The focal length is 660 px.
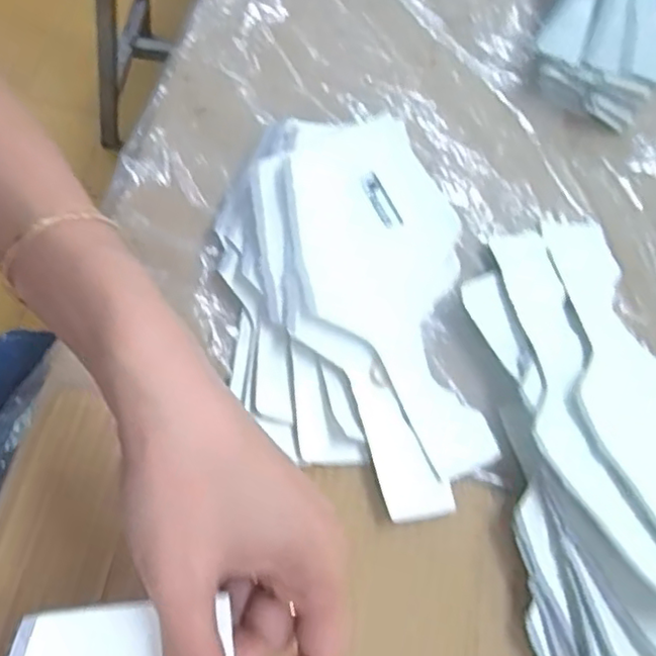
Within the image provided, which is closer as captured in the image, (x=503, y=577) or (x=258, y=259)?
(x=503, y=577)

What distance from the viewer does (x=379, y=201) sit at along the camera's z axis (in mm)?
373

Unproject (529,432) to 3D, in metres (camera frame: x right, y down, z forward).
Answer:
(0.095, 0.050, 0.330)

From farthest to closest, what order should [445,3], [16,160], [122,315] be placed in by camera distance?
[445,3], [16,160], [122,315]

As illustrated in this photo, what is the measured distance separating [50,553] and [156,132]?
255 mm

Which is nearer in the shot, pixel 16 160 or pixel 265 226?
pixel 16 160

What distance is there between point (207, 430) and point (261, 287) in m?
0.153

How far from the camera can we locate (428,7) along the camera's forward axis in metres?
0.476

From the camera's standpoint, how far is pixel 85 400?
32.1 cm

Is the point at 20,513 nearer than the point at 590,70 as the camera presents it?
Yes

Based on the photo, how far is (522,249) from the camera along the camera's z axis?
1.317 feet

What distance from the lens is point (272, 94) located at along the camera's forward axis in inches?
16.99

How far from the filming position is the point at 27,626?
215 millimetres

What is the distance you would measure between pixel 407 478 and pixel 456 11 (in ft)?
1.108

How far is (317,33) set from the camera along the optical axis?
0.461m

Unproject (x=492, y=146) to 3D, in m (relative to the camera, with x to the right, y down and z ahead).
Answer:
(0.104, -0.117, 0.435)

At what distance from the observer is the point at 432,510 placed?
323 millimetres

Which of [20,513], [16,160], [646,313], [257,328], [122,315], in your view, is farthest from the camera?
[646,313]

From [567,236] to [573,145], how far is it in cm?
7.2

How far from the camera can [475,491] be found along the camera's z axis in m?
0.333

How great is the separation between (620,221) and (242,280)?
0.232m

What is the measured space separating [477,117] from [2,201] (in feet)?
1.024

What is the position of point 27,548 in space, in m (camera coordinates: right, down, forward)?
(-0.140, 0.103, 0.291)
